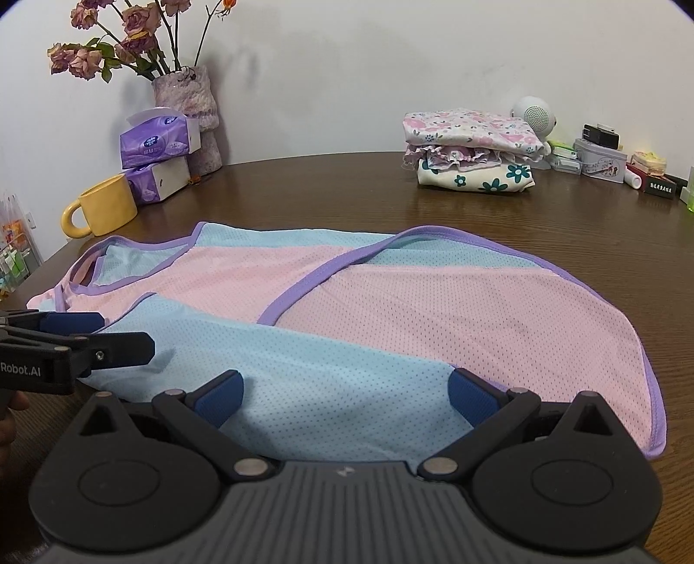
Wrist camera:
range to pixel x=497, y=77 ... 0.462 m
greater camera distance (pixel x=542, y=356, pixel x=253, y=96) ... pixel x=253, y=96
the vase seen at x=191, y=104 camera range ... 0.506 m
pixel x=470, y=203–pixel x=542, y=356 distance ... 0.235 m
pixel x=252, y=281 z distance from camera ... 0.246 m
